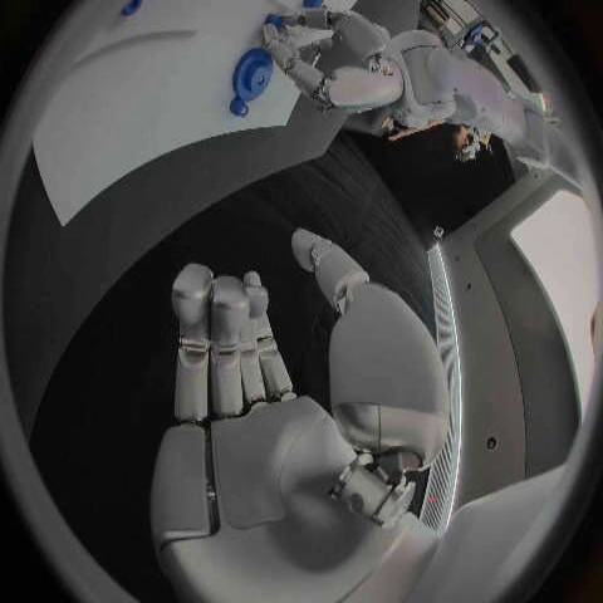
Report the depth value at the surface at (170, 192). 18.8 centimetres
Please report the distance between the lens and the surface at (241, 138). 23.7 centimetres
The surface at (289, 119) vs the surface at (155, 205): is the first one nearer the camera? no
